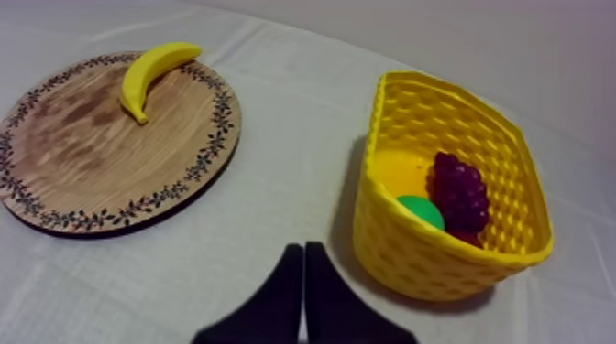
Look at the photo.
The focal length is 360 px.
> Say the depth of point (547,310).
0.316 m
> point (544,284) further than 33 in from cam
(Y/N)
N
